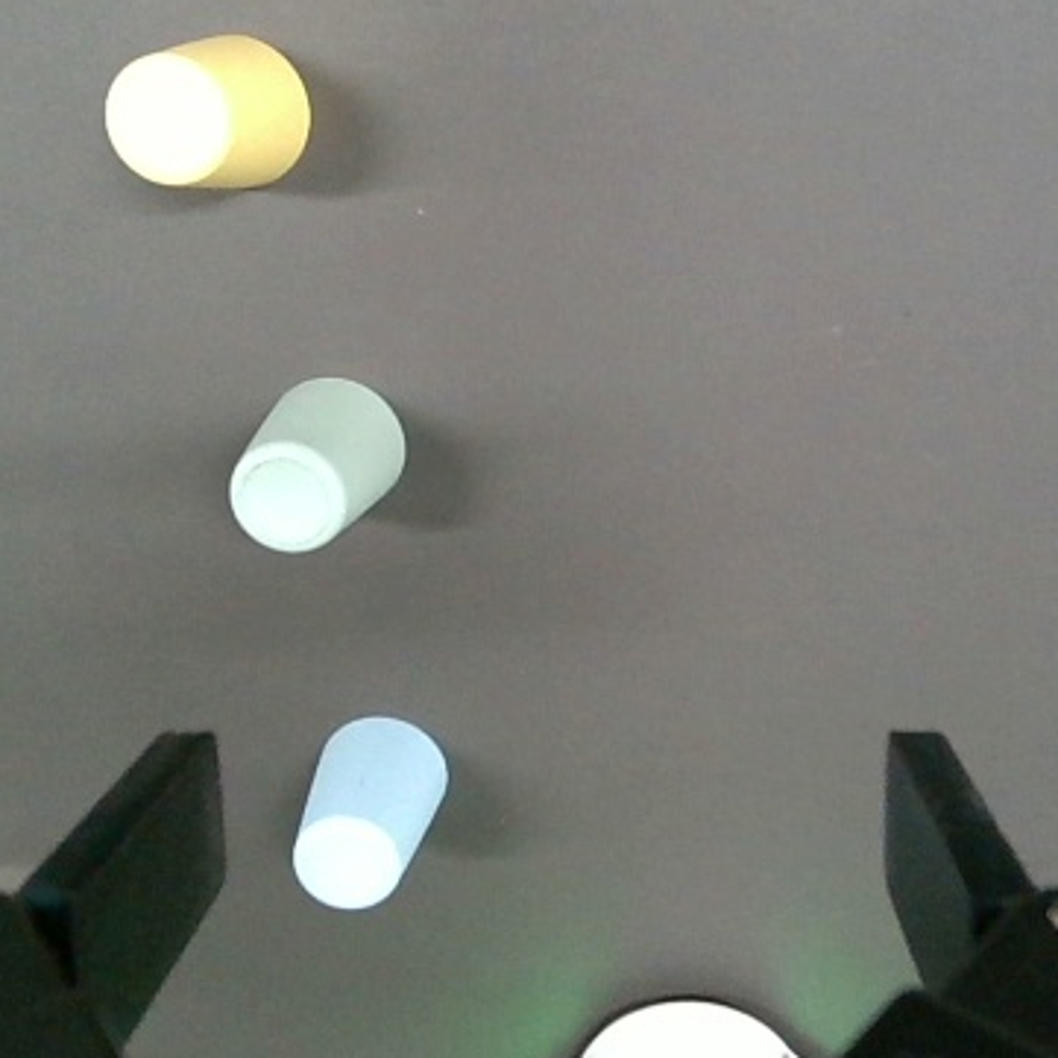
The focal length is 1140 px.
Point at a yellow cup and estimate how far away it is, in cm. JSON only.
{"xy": [209, 112], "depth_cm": 49.0}
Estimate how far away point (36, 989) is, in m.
0.095
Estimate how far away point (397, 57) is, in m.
0.563
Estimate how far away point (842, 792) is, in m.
0.663
